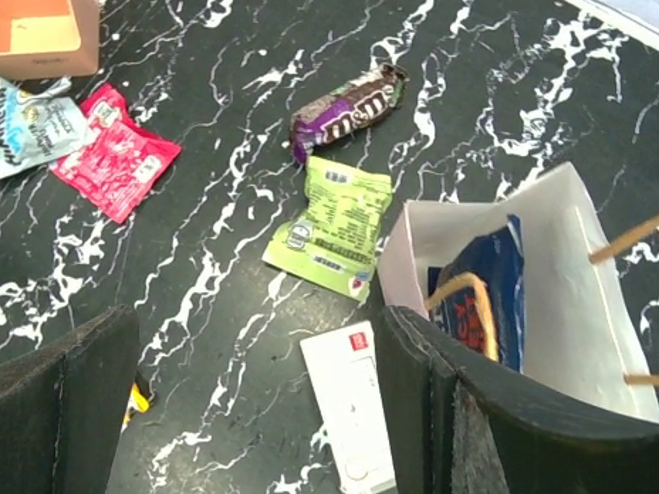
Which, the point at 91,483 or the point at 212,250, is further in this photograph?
the point at 212,250

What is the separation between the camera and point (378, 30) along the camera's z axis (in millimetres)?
510

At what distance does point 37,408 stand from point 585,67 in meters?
0.54

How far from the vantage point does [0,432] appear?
0.226ft

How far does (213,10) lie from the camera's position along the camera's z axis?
507mm

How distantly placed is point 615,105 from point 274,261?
0.33 metres

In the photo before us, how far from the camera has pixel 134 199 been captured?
1.511 ft

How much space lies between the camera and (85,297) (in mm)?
449

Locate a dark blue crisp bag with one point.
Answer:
(494, 290)

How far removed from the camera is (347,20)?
0.51 metres

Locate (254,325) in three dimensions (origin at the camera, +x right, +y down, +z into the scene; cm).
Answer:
(-6.1, 6.4, 45.2)

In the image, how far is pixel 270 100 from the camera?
1.613 feet

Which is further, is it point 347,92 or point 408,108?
point 408,108

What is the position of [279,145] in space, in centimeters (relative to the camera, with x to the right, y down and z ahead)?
(-4.4, -8.8, 48.3)

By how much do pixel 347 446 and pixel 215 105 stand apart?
0.997 feet

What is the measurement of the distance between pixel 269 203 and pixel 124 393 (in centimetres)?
35.1

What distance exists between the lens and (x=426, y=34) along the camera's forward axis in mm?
511

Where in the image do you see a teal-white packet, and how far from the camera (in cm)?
[17, 125], 44.4 cm

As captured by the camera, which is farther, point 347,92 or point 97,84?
point 97,84
